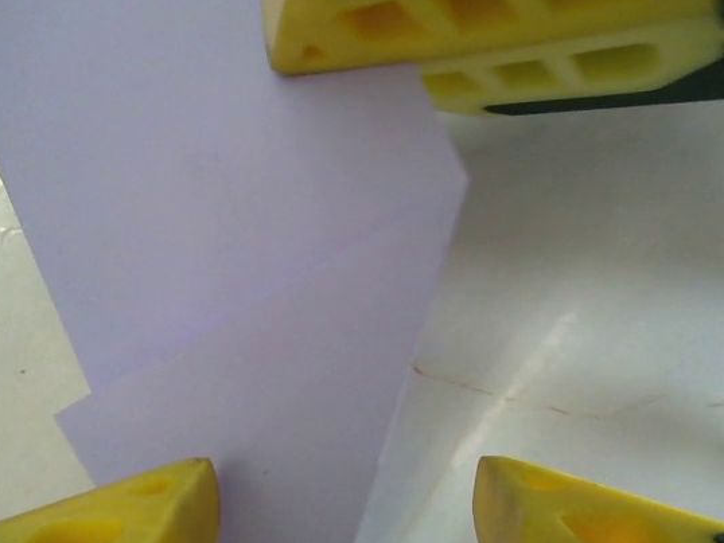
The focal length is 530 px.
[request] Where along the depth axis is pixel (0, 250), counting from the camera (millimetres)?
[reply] 121 mm
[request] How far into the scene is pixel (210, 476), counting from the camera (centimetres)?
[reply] 8.7 cm
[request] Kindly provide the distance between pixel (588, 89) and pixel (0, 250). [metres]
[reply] 0.127 m
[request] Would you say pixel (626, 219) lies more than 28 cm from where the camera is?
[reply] no
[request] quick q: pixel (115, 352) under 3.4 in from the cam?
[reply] no
